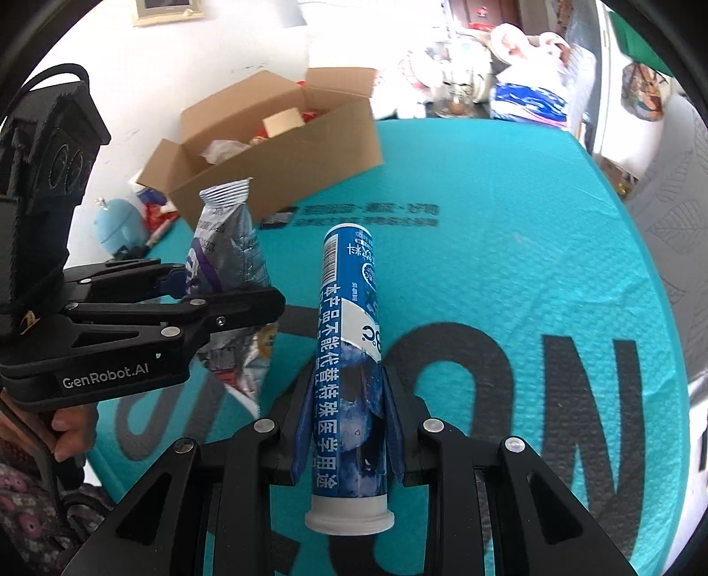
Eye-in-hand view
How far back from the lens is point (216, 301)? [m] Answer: Close to 0.111 m.
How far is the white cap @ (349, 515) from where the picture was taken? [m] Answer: The white cap @ (349, 515) sits about 0.069 m away.
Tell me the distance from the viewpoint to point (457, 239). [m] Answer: 0.199 m, roughly.
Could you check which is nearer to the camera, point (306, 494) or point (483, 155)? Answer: Point (306, 494) sits closer.
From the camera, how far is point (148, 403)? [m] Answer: Looks like 0.177 m.
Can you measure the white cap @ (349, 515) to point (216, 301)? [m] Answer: Close to 0.101 m.
